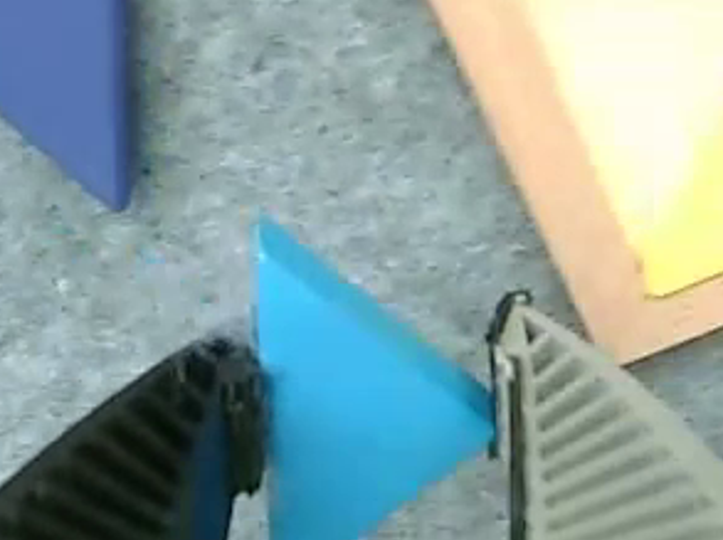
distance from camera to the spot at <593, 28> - 14.7 cm
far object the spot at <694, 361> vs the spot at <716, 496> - the spot at <694, 361>
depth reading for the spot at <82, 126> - 14.6 cm
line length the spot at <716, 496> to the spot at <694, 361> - 8.5 cm
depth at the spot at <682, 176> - 15.8 cm
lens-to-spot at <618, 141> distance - 15.5 cm
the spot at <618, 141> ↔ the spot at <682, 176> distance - 1.1 cm
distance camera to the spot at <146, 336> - 17.4 cm
